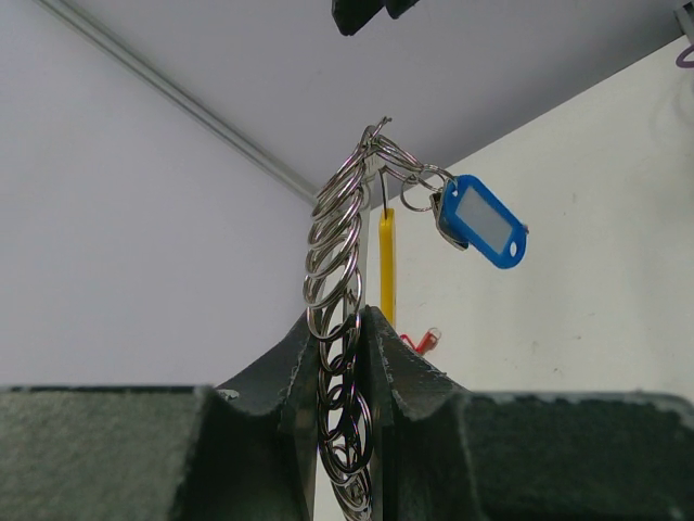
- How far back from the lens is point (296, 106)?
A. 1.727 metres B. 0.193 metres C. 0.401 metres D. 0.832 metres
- D
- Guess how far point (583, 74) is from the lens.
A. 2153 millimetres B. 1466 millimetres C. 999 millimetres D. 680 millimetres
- D
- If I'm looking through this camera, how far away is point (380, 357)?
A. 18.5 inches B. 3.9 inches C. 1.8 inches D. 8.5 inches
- B
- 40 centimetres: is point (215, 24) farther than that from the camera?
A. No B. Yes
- B
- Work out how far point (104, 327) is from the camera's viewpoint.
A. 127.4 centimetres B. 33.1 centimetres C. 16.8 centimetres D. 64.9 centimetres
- D
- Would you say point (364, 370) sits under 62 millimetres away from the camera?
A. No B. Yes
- A
